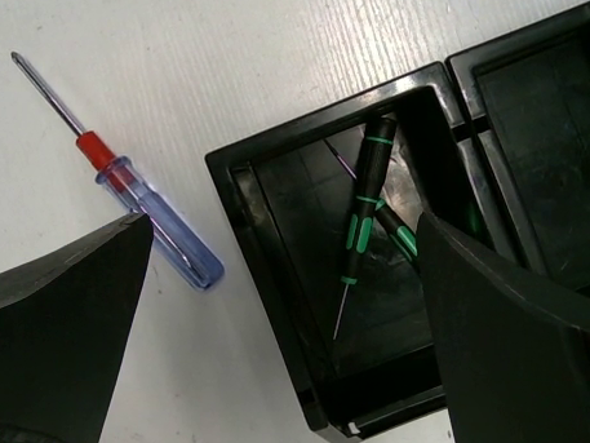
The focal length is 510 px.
Query: After applying np.flipud to the image, which would appear higher, the thin screwdriver seen at column 181, row 247 or the green screwdriver seen at column 378, row 134?
Result: the thin screwdriver
Query: Swinging the camera left or right would put the thin screwdriver seen at column 181, row 247 closer to the centre of view. Which is it?
Result: left
Query: Would the thin screwdriver seen at column 181, row 247 survive a crop that discards the left half of the image?
Result: no
